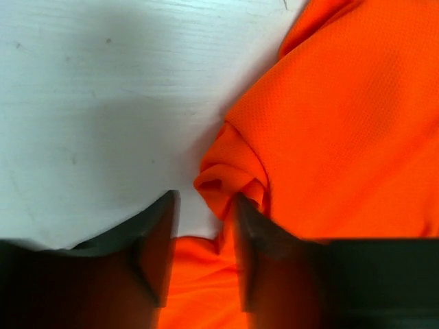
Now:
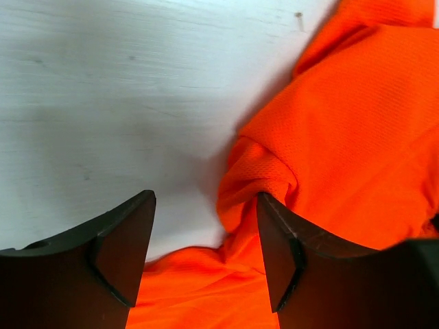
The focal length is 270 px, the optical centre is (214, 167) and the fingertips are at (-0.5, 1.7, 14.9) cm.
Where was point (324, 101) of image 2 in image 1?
[310, 84]
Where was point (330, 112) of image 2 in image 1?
[316, 97]
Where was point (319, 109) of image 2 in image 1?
[304, 93]
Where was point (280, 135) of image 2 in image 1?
[261, 126]
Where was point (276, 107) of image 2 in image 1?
[259, 92]
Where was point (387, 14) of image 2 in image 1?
out of view
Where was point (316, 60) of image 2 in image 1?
[304, 39]
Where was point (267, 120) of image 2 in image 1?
[248, 107]
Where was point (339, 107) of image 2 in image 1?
[326, 91]
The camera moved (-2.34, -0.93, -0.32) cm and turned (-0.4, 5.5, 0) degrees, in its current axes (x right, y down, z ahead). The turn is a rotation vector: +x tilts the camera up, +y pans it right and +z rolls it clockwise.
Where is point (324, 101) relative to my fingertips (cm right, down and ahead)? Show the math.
Same point in image 1: (310, 84)
Lens distortion: small
With the camera's turn undone = (310, 84) rotated by (0.4, -5.5, 0) degrees = (282, 84)
Disparity in x = 282 - 324 = -42 px
Pixels from centre = 282 - 214 = 68 px
Depth = (focal length * move right - pixels from centre * move ahead) / disparity = (270 * (-2.34) - 68 * (-0.32)) / (-42) = (-631.8 - (-21.76)) / (-42) = -610.04 / (-42) = 14.5 cm
Right of the camera = (x - centre x) * depth / focal length = (324 - 214) * 14.5 / 270 = 5.9 cm
Down from the camera = (y - centre y) * depth / focal length = (101 - 167) * 14.5 / 270 = -3.5 cm
From the fingertips = (right, down, depth) - fingertips = (5.9, -3.5, 14.5) - (-0.5, 1.7, 14.9) = (6.4, -5.2, -0.4) cm
Between the fingers? no
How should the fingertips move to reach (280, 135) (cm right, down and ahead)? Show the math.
Same point in image 1: (261, 126)
Lens distortion: small
With the camera's turn undone = (261, 126) rotated by (0.4, -5.5, 0) degrees = (235, 125)
Disparity in x = 235 - 280 = -45 px
Pixels from centre = 235 - 214 = 21 px
Depth = (focal length * move right - pixels from centre * move ahead) / disparity = (270 * (-2.34) - 21 * (-0.32)) / (-45) = (-631.8 - (-6.72)) / (-45) = -625.08 / (-45) = 13.9 cm
Right of the camera = (x - centre x) * depth / focal length = (280 - 214) * 13.9 / 270 = 3.4 cm
Down from the camera = (y - centre y) * depth / focal length = (135 - 167) * 13.9 / 270 = -1.6 cm
From the fingertips = (right, down, depth) - fingertips = (3.4, -1.6, 13.9) - (-0.5, 1.7, 14.9) = (3.9, -3.3, -1.0) cm
Between the fingers? no
